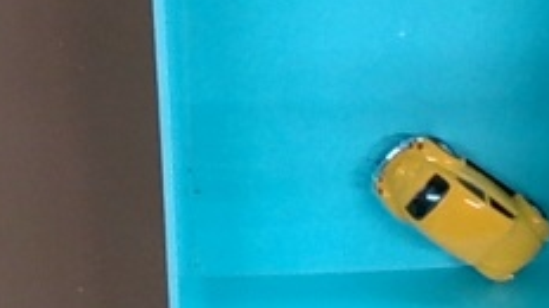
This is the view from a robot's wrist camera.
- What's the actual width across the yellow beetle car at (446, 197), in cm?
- 4.6 centimetres
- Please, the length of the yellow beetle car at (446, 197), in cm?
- 9.9 centimetres
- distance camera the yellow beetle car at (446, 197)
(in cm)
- 46.9 centimetres
